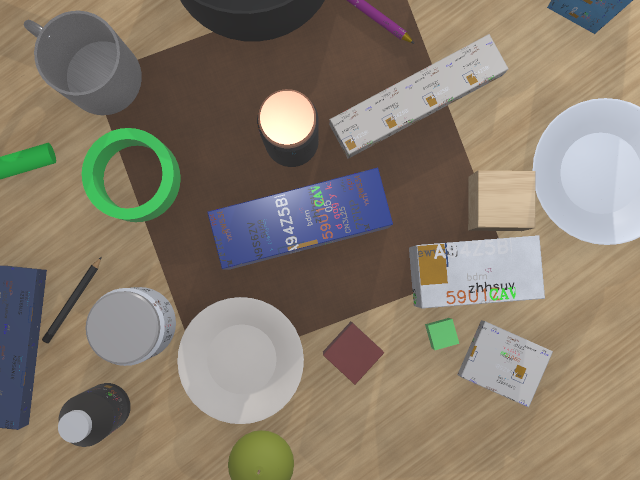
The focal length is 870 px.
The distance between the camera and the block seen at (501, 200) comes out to 36.5 in.
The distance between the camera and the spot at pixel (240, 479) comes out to 36.1 in.
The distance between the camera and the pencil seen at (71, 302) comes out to 38.4 in.
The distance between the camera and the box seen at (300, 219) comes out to 36.1 in.
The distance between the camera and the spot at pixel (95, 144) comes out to 37.2 in.
